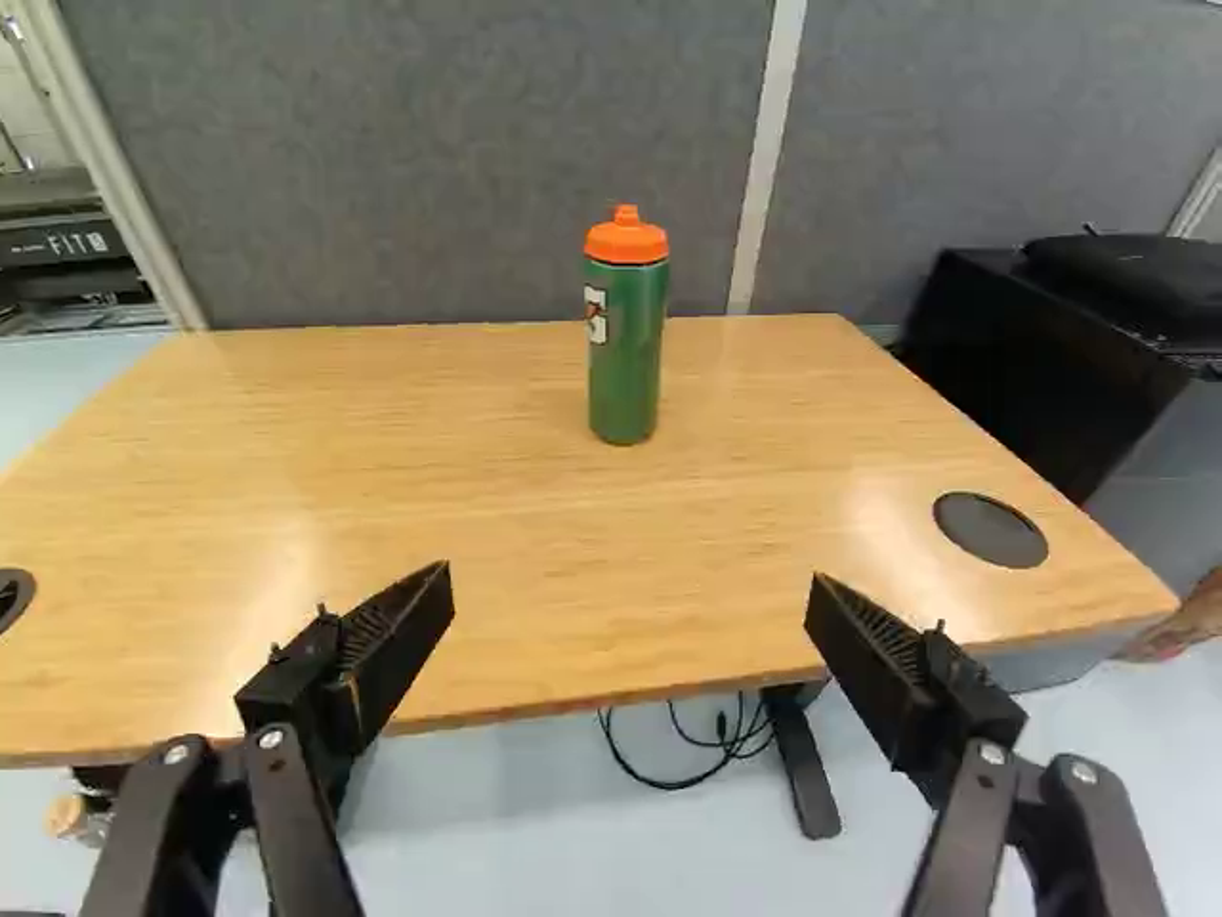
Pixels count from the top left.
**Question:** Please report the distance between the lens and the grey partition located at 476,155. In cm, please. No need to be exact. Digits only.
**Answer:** 60

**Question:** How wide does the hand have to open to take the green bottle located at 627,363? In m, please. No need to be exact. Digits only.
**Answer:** 0.07

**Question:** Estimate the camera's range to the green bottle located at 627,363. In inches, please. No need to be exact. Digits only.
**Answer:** 17

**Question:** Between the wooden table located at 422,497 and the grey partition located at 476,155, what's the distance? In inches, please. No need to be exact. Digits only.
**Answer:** 19

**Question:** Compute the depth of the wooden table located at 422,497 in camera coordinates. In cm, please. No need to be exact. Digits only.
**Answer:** 41

